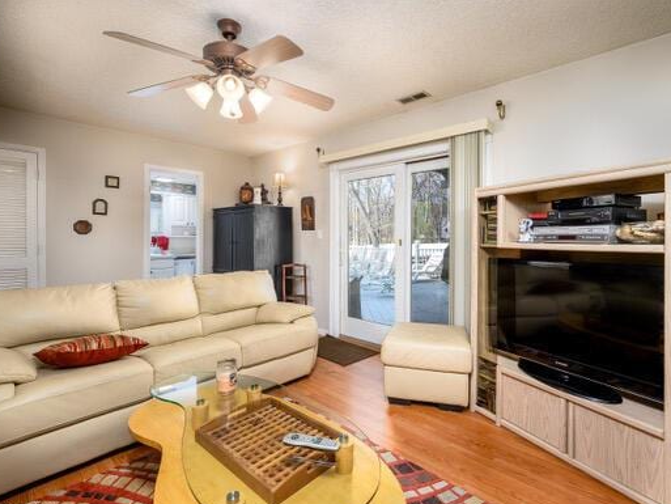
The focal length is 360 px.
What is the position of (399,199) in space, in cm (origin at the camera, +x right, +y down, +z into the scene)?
(69, -55, 372)

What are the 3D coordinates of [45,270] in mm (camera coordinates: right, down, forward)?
(-3072, 197, 4023)

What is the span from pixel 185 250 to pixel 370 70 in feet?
19.4

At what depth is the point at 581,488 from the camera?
164cm

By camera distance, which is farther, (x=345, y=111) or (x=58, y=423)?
(x=345, y=111)

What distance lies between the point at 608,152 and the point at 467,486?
231 centimetres

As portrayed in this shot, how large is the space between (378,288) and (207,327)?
1869mm

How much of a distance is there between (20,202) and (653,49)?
18.4ft

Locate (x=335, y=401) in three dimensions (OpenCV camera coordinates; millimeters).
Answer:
(10, 1118, 2662)

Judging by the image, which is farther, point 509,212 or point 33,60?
point 33,60

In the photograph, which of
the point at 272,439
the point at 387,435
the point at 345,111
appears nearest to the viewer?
the point at 272,439

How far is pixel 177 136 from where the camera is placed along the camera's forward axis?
467cm

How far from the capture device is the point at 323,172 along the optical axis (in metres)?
4.51

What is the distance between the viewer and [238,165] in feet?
18.1

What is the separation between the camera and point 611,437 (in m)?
1.62

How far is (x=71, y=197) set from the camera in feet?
13.7

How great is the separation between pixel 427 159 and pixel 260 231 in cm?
225

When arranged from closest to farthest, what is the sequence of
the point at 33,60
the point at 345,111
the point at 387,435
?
the point at 387,435 < the point at 33,60 < the point at 345,111

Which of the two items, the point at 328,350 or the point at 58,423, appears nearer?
the point at 58,423

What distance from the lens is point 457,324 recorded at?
3083mm

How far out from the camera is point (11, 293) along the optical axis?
91.9 inches

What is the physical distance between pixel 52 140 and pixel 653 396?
546 centimetres

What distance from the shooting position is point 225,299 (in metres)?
3.18
